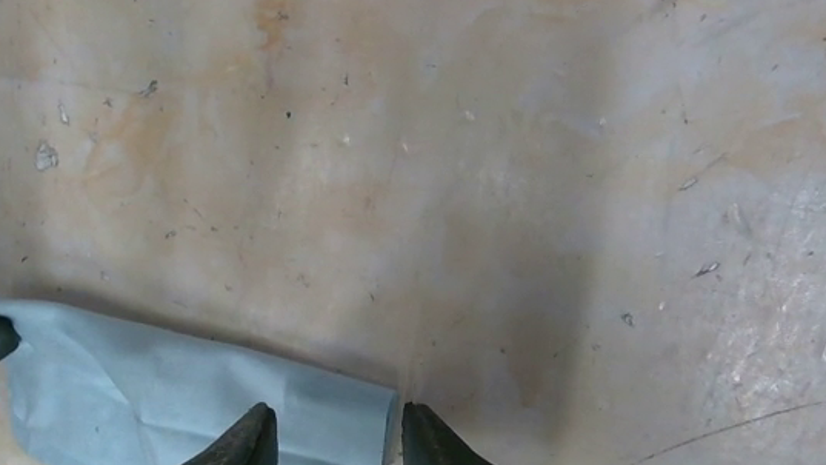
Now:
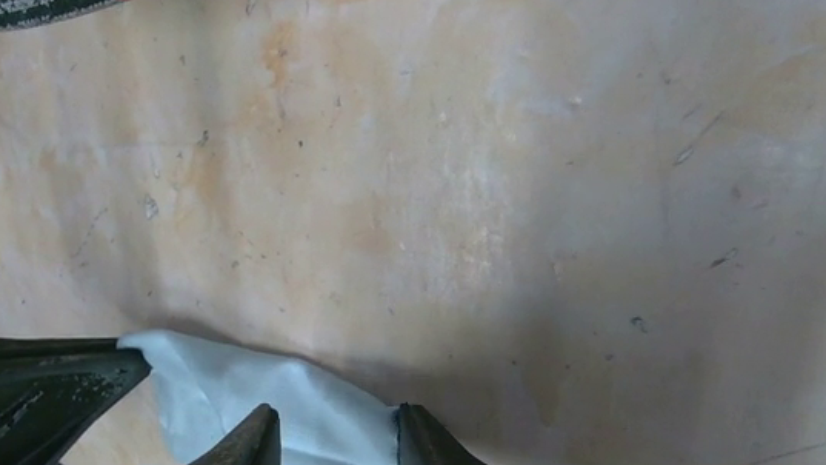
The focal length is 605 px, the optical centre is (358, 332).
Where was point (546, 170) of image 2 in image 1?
[565, 179]
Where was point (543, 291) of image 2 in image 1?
[543, 287]
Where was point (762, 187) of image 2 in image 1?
[746, 216]
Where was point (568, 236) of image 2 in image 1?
[576, 239]
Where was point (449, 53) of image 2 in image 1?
[485, 56]
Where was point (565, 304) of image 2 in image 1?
[562, 299]
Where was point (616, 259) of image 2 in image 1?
[616, 263]
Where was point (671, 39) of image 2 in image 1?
[694, 87]
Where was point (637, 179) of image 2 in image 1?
[647, 197]
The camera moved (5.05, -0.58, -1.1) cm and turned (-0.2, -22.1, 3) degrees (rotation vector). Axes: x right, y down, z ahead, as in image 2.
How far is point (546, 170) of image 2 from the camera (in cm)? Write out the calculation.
In image 1: (565, 179)
Lens distortion: small
Corrected for the turn = (565, 179) rotated by (0.2, 22.1, -3) degrees = (872, 118)
Shift in x = 872 − 546 = 326 px
Pixels from centre = 872 − 358 = 514 px
Depth = (focal length × move right − pixels from centre × move ahead) ÷ shift = (605 × 5.05 − 514 × (-1.1)) ÷ 326 = (3055.25 − (-565.4)) ÷ 326 = 3620.65 ÷ 326 = 11.1 cm
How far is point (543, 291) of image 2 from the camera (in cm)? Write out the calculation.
In image 1: (543, 287)
Lens distortion: small
Corrected for the turn = (543, 287) rotated by (0.2, 22.1, -3) degrees = (846, 255)
Shift in x = 846 − 543 = 303 px
Pixels from centre = 846 − 358 = 488 px
Depth = (focal length × move right − pixels from centre × move ahead) ÷ shift = (605 × 5.05 − 488 × (-1.1)) ÷ 303 = (3055.25 − (-536.8)) ÷ 303 = 3592.05 ÷ 303 = 11.9 cm
